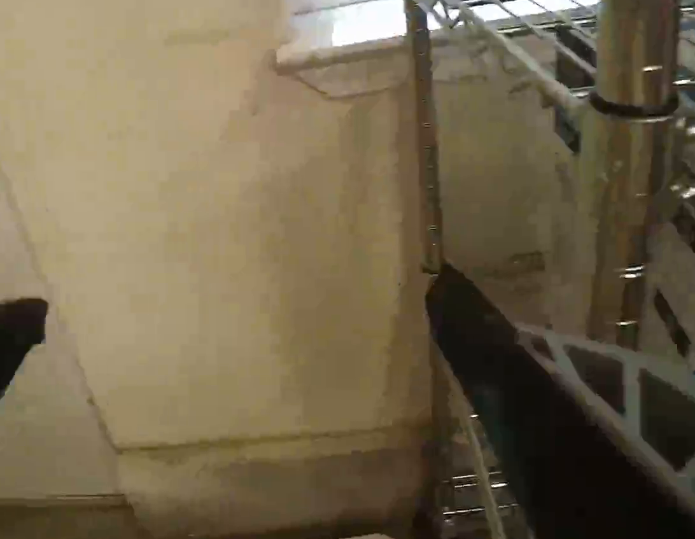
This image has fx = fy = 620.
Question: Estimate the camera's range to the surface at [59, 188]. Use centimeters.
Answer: Approximately 75.5 cm.

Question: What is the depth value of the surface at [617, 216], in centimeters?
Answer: Approximately 22.0 cm.

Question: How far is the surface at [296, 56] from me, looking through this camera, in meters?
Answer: Approximately 0.652 m.

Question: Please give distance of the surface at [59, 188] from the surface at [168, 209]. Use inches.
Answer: Approximately 5.8 in.

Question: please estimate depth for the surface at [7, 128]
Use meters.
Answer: Approximately 0.703 m.

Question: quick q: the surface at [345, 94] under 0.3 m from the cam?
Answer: No.

